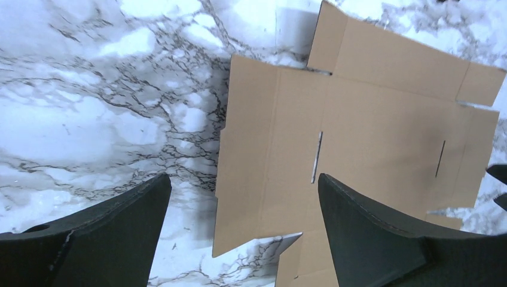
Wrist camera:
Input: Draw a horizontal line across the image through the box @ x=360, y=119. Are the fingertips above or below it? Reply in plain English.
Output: In the image, the fingertips are below the box @ x=360, y=119.
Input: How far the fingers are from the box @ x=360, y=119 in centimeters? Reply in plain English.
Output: The straight-line distance between the gripper tips and the box @ x=360, y=119 is 22 cm.
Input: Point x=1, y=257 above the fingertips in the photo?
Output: No.
